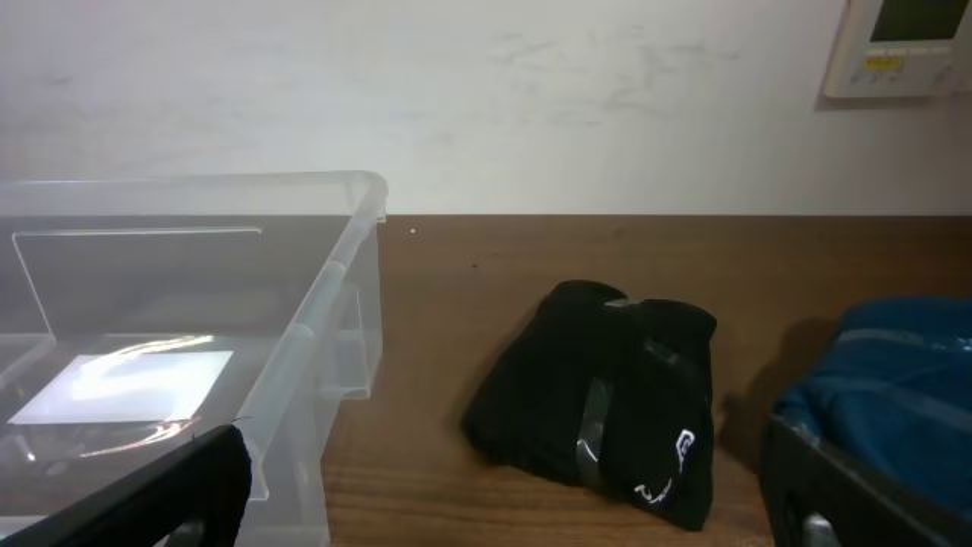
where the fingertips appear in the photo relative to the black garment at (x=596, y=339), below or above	Below
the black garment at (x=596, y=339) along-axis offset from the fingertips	19.8 centimeters
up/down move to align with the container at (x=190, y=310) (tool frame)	12.4 centimeters down
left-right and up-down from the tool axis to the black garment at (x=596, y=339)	7.2 centimeters to the right, 9.9 centimeters down
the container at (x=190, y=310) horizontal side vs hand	Left
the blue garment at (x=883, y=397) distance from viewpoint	26.5 centimeters
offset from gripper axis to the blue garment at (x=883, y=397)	21.7 centimeters to the right, 10.1 centimeters down
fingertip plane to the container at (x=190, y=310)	27.7 centimeters
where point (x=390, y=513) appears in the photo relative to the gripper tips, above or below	Below
